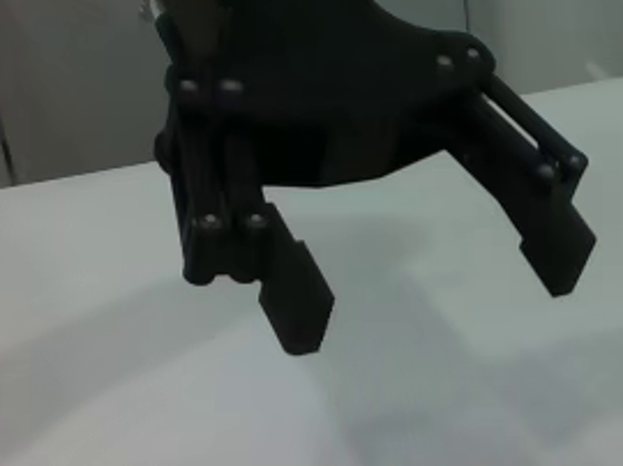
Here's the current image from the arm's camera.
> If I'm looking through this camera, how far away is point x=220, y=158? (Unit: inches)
14.0 in
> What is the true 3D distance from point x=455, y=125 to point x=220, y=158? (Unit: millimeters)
63 mm
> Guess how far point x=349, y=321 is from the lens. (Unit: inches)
23.8 in
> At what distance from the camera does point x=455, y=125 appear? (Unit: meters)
0.370 m
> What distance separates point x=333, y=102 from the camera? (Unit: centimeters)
35.3 cm
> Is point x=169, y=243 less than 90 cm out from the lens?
yes
